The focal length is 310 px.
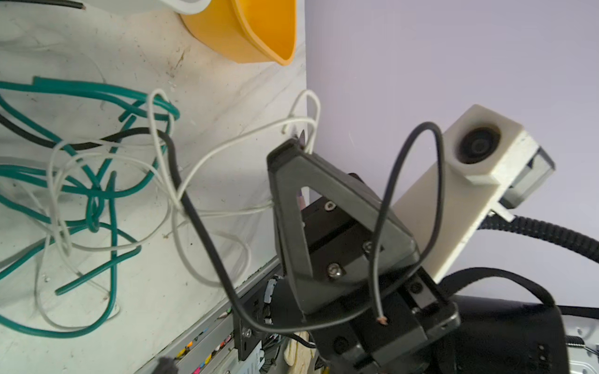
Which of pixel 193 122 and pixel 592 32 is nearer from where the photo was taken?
pixel 193 122

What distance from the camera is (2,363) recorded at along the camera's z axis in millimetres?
139

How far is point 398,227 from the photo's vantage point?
6.19 inches

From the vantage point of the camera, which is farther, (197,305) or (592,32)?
(592,32)

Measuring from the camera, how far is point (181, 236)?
0.276 m

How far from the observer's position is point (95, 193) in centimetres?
18.0

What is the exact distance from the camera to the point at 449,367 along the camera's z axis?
0.213 m

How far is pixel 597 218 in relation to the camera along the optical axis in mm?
611

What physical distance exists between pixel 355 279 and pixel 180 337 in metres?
0.202

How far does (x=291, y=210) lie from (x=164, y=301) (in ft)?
0.574

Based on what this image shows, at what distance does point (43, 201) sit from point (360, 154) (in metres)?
0.626

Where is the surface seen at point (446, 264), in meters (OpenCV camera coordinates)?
(0.074, 0.038, 0.174)

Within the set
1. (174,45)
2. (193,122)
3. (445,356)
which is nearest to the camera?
(445,356)

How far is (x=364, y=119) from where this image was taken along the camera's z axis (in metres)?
0.708

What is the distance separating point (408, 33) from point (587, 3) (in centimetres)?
26.2

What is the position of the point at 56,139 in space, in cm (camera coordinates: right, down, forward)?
(-14.1, -2.6, 16.7)

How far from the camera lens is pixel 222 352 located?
34.7 cm

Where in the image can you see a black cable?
(205, 241)
